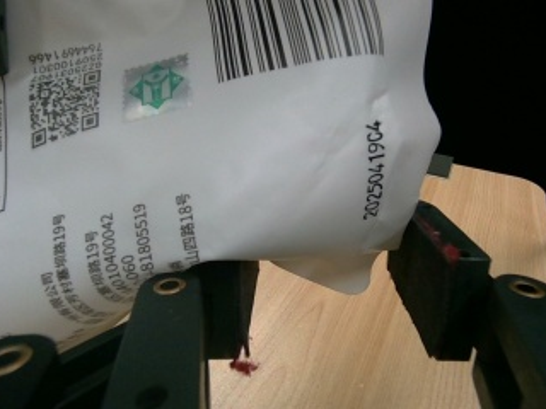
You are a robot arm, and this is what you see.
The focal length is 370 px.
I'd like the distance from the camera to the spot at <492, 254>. Its depth is about 259 millimeters.
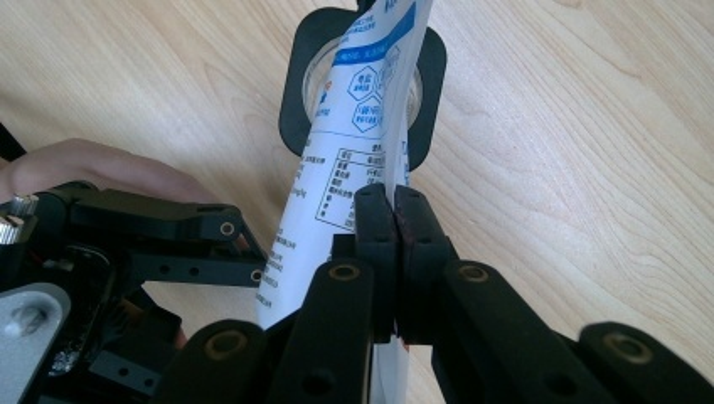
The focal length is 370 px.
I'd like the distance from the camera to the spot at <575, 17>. Its depth is about 247 millimeters.
